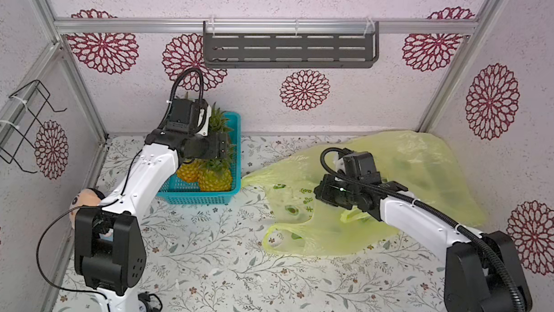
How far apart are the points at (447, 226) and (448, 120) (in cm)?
75.2
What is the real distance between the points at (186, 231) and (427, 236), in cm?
65.2
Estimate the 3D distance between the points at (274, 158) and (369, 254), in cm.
43.5
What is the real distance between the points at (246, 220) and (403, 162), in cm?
57.5
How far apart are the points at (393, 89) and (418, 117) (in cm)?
18.8
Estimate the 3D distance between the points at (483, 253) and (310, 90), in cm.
77.2
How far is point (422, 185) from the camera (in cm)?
108.6
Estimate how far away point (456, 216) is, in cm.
94.1
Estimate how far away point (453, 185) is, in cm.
106.7
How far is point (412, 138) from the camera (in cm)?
112.0
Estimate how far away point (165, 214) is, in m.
1.030
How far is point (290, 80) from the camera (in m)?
1.120
